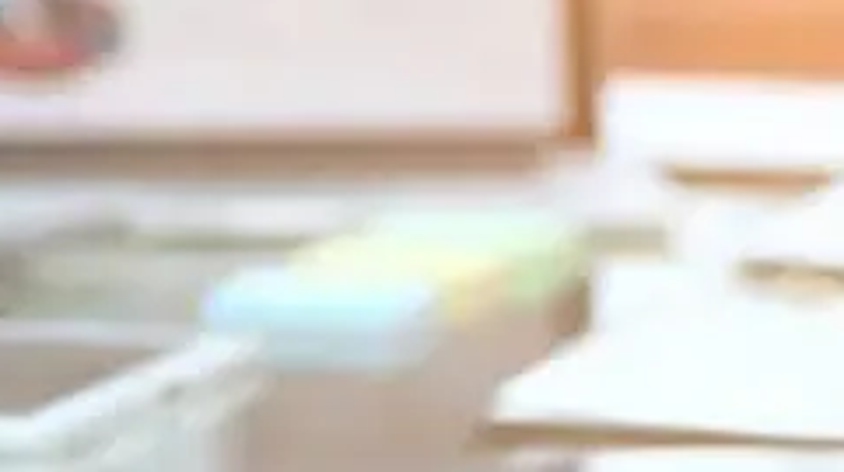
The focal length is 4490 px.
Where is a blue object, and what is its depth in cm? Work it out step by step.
Pixel: (327, 316)
Edges: (204, 302), (439, 330)
Size in the image = sqrt((439 - 204)^2 + (330 - 302)^2) = 237 px
True size ≈ 16.4 cm
Distance = focal length * true size / size in the image = 4490 * 16.4 / 237 = 310.7 cm
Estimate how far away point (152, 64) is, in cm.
405.6
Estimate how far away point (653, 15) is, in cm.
415.9
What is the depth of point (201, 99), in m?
4.047
